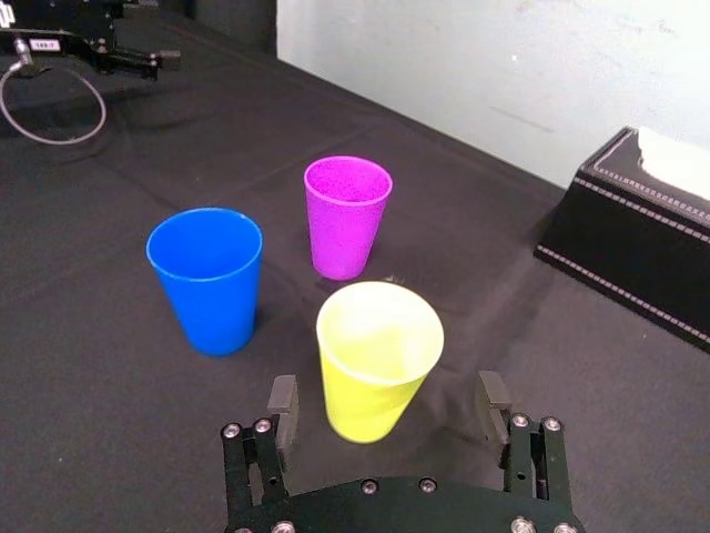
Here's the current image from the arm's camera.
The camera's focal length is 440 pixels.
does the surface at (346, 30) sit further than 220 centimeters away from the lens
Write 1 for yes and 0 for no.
0
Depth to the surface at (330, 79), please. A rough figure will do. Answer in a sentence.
In this image, the depth of the surface at (330, 79) is roughly 100 centimeters.
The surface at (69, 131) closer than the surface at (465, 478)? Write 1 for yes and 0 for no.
0
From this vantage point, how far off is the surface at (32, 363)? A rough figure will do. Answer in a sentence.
Seen from the camera, the surface at (32, 363) lies at a depth of 27 centimeters.
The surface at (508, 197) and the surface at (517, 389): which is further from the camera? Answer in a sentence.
Of the surface at (508, 197) and the surface at (517, 389), the one farther from the camera is the surface at (508, 197).
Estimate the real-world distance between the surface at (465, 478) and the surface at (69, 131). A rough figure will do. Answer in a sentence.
Between the surface at (465, 478) and the surface at (69, 131), the distance is 51 centimeters.
